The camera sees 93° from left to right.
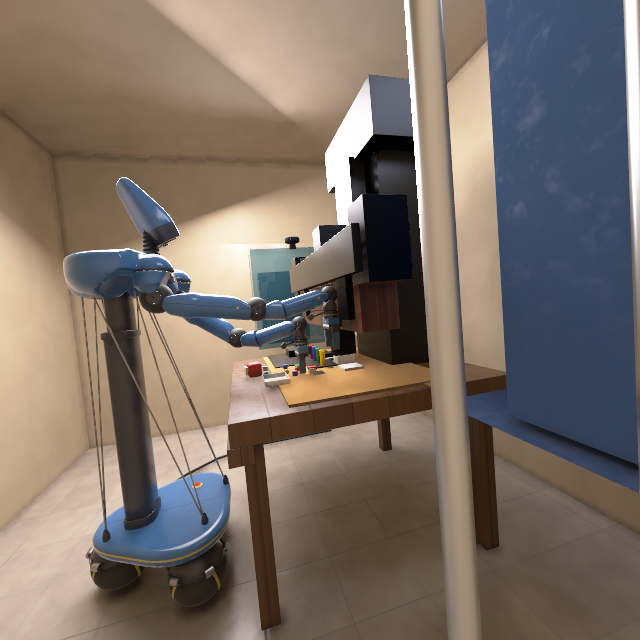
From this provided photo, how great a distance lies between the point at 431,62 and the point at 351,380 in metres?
1.124

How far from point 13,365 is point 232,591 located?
6.353ft

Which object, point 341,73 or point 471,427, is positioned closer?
point 471,427

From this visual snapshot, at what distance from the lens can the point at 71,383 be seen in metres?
2.572

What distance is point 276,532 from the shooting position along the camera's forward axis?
1527mm

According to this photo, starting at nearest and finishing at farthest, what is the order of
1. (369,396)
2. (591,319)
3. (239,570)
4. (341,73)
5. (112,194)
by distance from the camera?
(591,319) → (369,396) → (239,570) → (341,73) → (112,194)

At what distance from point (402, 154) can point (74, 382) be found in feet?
10.084

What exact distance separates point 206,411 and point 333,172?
245.7cm

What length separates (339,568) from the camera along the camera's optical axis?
4.229 feet

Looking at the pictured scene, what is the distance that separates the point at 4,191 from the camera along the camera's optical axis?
2021 millimetres

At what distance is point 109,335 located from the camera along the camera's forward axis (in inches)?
47.36

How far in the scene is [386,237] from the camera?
3.242ft

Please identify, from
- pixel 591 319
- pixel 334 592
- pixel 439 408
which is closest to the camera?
pixel 439 408

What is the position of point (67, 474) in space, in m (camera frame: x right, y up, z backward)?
(-1.922, -1.176, -2.312)

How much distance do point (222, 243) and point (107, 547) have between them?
245.5 centimetres

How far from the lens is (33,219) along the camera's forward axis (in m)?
2.292

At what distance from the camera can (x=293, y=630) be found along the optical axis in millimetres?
1059

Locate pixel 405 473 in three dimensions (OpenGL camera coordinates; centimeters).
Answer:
(54.5, -97.9, -193.8)

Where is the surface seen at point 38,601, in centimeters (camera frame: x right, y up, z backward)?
(-116.5, -116.5, -125.8)

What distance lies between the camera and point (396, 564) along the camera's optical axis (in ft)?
4.213

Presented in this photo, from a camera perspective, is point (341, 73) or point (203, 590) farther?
point (341, 73)

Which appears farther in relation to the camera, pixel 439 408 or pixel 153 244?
pixel 153 244

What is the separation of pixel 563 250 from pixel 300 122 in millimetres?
2450
